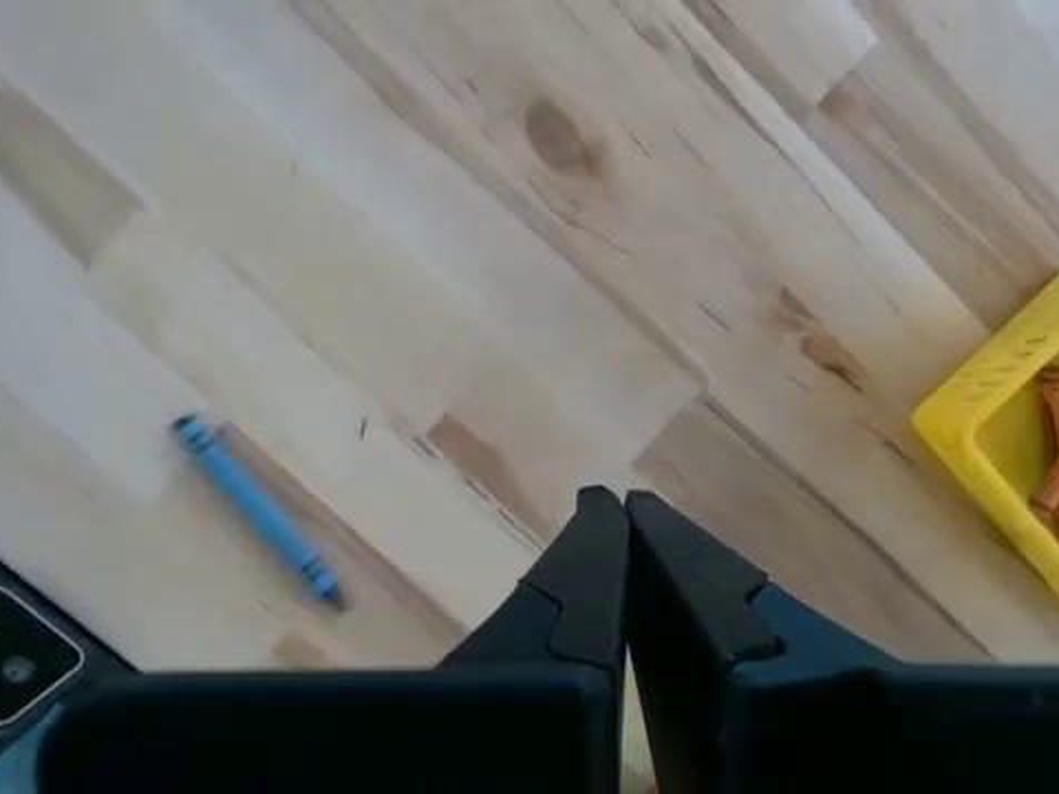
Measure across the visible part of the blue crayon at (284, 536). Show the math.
Real size ≈ 9.0 cm
Edge pixels: (182, 419), (343, 603)
Size in pixels = √((343 - 182)² + (603 - 419)²) = 244 px
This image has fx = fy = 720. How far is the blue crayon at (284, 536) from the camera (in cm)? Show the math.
Distance = focal length · real size / size in pixels = 720 · 9.0 / 244 = 26.6 cm
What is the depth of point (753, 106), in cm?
25.9
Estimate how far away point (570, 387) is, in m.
0.266
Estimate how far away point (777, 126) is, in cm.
26.0
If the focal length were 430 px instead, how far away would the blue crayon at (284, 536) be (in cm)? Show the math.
Distance = focal length · real size / size in pixels = 430 · 9.0 / 244 = 15.9 cm
